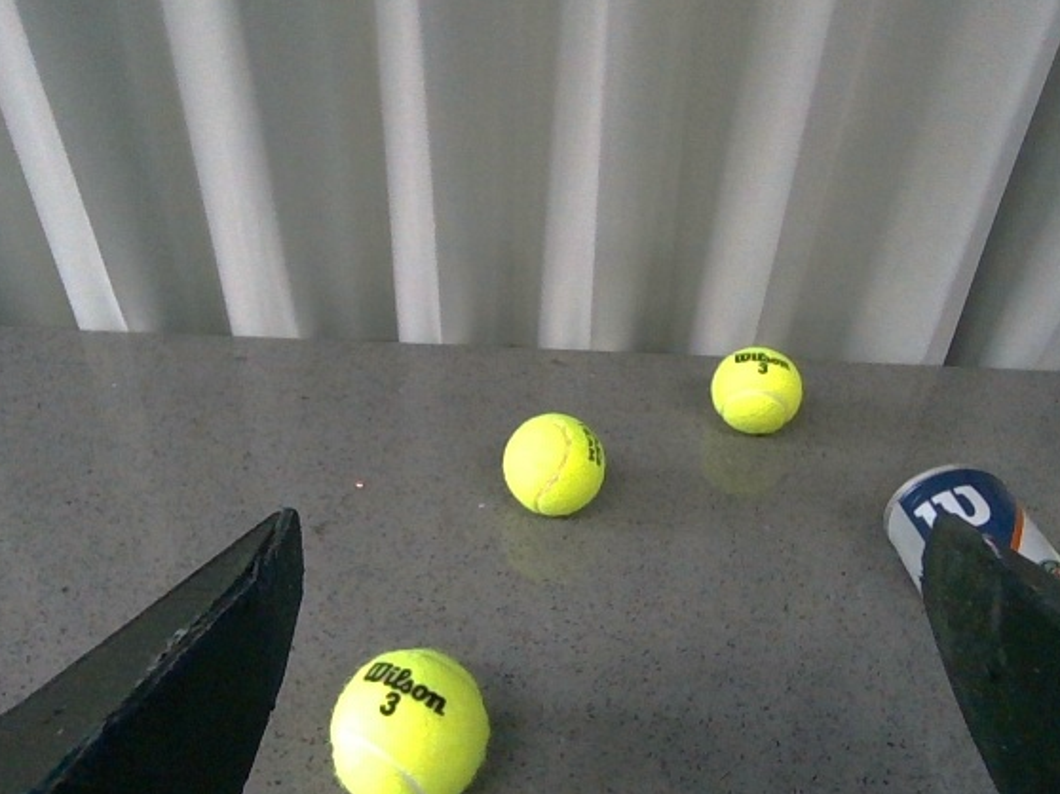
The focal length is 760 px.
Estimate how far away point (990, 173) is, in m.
0.606
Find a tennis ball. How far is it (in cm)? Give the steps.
Position in the image: (409, 718)
Edge pixels: (331, 734), (487, 734)
Apparent size = 487 − 331 = 156 px
Real size ≈ 6.5 cm
Distance from the camera = focal length × real size / apparent size = 760 × 6.5 / 156 = 31.7 cm
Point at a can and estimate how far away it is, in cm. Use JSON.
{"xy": [962, 491], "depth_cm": 38.4}
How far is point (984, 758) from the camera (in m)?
0.088
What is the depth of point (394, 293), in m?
0.703
